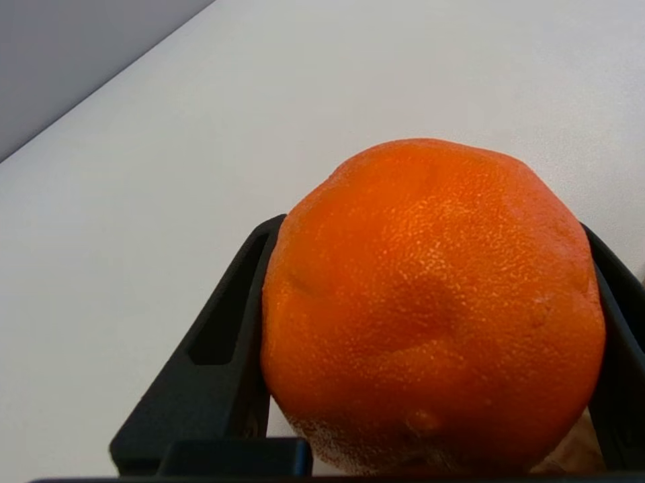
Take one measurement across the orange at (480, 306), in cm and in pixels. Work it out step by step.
Actual size ≈ 6.0 cm
Edge pixels: (263, 306), (599, 306)
Size in the image = 599 − 263 = 336 px
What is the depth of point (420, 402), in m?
0.066
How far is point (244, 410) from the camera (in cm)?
7.1
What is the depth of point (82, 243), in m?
0.160
